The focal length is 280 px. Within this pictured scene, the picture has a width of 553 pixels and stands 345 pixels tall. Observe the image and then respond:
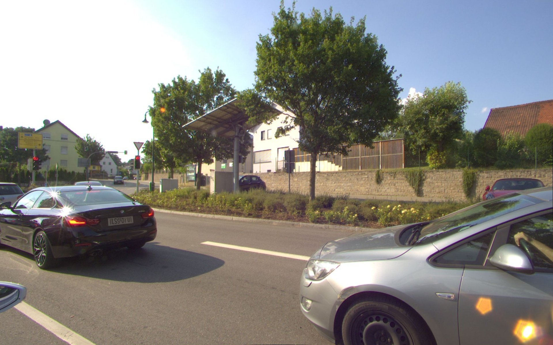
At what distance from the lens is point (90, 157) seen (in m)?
50.2

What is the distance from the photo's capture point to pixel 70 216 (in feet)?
15.5

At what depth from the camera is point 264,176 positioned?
114 feet

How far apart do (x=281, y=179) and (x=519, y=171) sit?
20.8 metres

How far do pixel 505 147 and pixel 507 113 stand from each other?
75.5 ft

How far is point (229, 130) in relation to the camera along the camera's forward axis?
16504mm

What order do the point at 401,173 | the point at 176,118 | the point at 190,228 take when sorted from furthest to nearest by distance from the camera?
the point at 401,173 > the point at 176,118 > the point at 190,228

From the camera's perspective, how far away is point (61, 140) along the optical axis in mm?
59398

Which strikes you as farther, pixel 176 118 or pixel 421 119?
pixel 421 119

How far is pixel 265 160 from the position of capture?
1669 inches

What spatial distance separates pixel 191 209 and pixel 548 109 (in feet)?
134

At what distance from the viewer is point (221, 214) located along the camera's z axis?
11345mm

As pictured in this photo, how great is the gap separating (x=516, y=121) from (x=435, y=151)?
2011 cm

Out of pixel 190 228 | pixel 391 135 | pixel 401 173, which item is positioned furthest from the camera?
pixel 391 135

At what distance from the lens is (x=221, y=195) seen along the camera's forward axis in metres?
13.4

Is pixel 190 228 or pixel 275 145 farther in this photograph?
pixel 275 145

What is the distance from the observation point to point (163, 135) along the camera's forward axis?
683 inches

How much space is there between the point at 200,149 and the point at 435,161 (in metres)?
17.4

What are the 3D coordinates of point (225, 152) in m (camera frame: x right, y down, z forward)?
(-3.47, -1.66, 19.09)

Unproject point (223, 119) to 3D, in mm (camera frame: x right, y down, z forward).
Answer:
(-2782, -2949, 14871)

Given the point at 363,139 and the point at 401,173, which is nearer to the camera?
the point at 363,139

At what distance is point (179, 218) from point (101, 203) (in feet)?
19.8

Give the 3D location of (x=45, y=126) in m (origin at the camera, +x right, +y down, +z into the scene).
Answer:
(-47.63, -10.05, 58.08)
